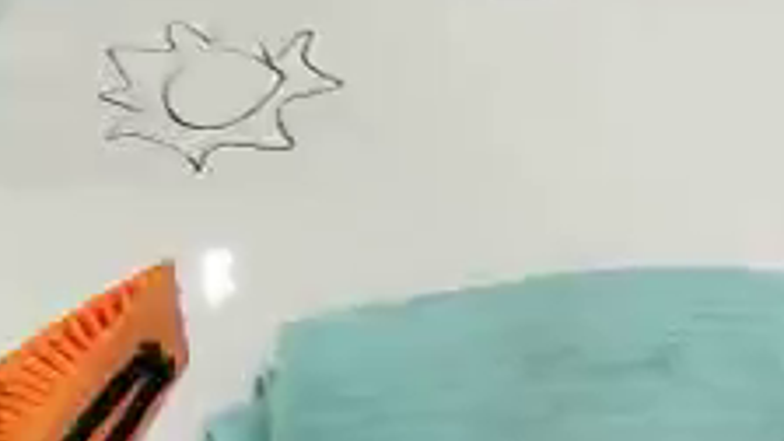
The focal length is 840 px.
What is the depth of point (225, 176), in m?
0.396
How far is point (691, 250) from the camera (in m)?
0.359
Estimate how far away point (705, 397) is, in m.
0.290
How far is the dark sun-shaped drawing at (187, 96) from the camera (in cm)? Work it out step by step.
Physical size ≈ 12.1 cm
Opposite edges: (99, 96), (327, 96)
Size in pixels = 327 - 99 = 228 px
Depth = focal length * physical size / size in pixels = 840 * 12.1 / 228 = 44.6 cm
